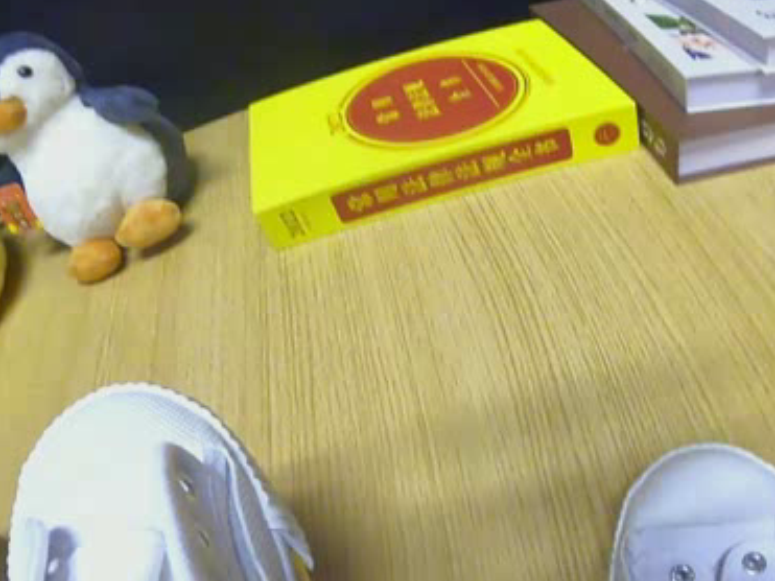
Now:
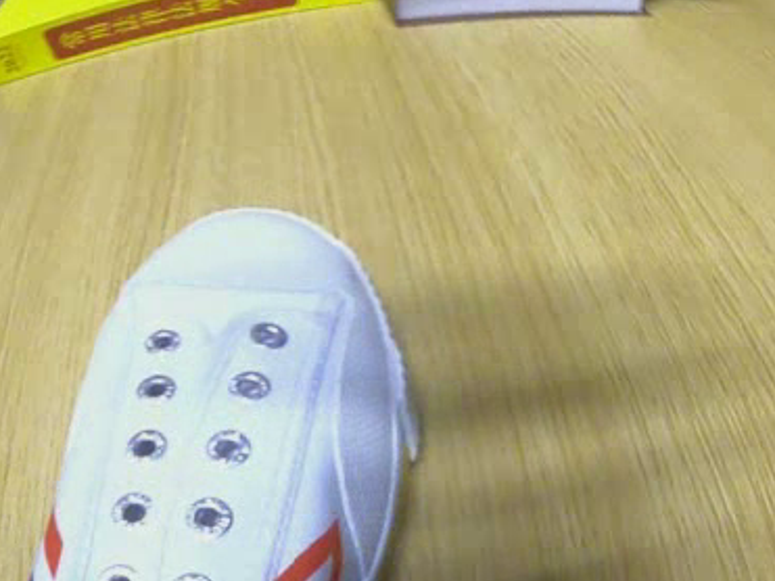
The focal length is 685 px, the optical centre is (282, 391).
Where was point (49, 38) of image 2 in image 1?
[336, 202]
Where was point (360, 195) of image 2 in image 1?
[728, 384]
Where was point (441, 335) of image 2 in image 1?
out of view
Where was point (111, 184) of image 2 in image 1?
[497, 377]
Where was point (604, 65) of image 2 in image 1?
out of view
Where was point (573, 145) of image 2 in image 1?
out of view
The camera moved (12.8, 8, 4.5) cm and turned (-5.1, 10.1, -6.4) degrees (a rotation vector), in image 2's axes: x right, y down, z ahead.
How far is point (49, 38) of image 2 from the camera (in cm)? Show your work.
Same point in image 1: (336, 202)
Lens distortion: too large to triangulate
Estimated depth: about 36.3 cm
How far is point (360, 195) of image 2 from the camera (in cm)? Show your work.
Same point in image 1: (728, 384)
Lens distortion: too large to triangulate
Estimated depth: about 26.0 cm
